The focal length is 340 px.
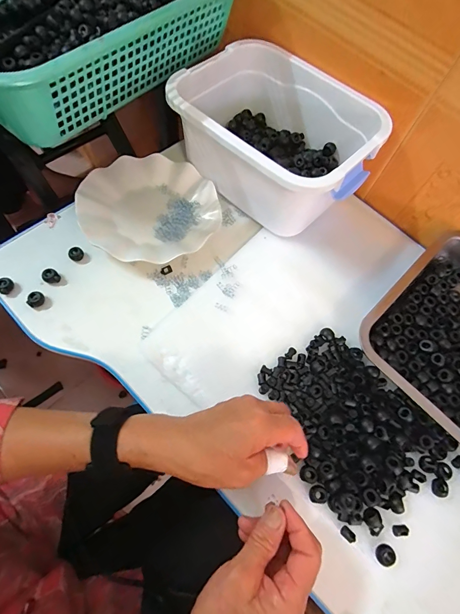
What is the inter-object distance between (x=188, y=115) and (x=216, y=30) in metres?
0.148

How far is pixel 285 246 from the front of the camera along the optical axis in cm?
48.5

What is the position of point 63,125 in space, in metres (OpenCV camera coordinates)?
(-0.179, -0.195, 0.370)

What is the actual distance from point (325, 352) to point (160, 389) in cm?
19.8

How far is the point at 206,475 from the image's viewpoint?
268mm

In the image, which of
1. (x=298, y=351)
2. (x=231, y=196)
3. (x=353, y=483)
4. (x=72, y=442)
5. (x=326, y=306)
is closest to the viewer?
(x=72, y=442)

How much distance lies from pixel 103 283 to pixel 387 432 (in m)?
0.375

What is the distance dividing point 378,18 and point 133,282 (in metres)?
0.428

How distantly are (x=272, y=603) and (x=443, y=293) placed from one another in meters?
0.405

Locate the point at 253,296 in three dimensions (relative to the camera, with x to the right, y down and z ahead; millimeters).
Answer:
(30, -13, 442)

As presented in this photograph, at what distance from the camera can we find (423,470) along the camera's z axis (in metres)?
0.369

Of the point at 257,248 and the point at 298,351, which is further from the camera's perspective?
the point at 257,248

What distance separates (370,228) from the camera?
0.512 m

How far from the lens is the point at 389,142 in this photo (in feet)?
1.502

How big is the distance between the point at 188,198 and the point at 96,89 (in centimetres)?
17.5

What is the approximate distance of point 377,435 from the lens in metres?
0.364

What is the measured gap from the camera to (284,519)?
29.5 cm

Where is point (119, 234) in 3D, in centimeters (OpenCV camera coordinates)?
(-14.6, -9.7, 45.6)

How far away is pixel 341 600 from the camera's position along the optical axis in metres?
0.324

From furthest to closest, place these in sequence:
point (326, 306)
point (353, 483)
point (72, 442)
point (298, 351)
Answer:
1. point (326, 306)
2. point (298, 351)
3. point (353, 483)
4. point (72, 442)

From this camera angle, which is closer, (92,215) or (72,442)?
(72,442)

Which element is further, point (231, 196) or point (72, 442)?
point (231, 196)

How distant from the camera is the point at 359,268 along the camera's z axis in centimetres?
48.0
